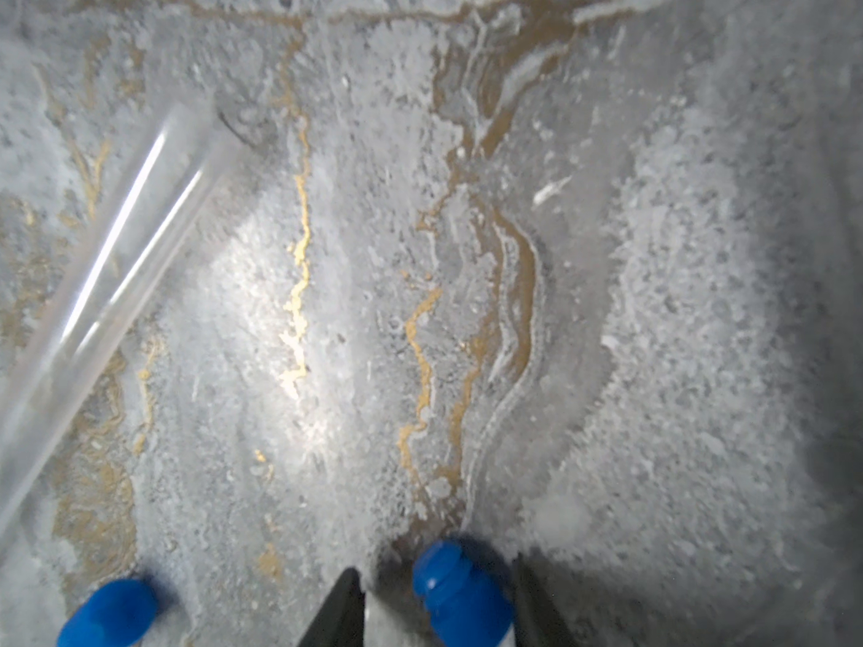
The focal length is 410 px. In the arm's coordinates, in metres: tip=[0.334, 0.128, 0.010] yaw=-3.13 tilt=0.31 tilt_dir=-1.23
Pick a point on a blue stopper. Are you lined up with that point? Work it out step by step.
Blue stopper: at (110, 623)
Spot straight below the gripper: (444, 596)
Gap right in the image ≈ -0.083 m
Gap up in the image ≈ -0.012 m
Image right, in the arm's axes = (cos(yaw), sin(yaw)) = (cos(-3.13), sin(-3.13)) = (-1.000, -0.012)
Image up, in the arm's axes = (-sin(yaw), cos(yaw)) = (0.012, -1.000)
Move = gap right × image right + gap up × image up = -0.083 × (-1.000, -0.012) + (-0.012) × (0.012, -1.000) = (0.083, 0.013) m
Target = tip + move = (0.334, 0.128) + (0.083, 0.013) = (0.417, 0.141) m
Distance to move = √(0.083² + 0.013²) = 0.084 m
Lined up (within 0.02 m)? 0.084 ≥ 0.02, so no
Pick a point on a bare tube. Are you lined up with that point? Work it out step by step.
Bare tube: at (187, 149)
Spot straight below the gripper: (444, 596)
Gap right in the image ≈ -0.059 m
Gap up in the image ≈ 0.093 m
Image right, in the arm's axes = (cos(yaw), sin(yaw)) = (cos(-3.13), sin(-3.13)) = (-1.000, -0.012)
Image up, in the arm's axes = (-sin(yaw), cos(yaw)) = (0.012, -1.000)
Move = gap right × image right + gap up × image up = -0.059 × (-1.000, -0.012) + 0.093 × (0.012, -1.000) = (0.060, -0.092) m
Target = tip + move = (0.334, 0.128) + (0.060, -0.092) = (0.394, 0.036) m
Distance to move = √(0.060² + (-0.092)²) = 0.110 m
Lined up (within 0.02 m)? 0.110 ≥ 0.02, so no
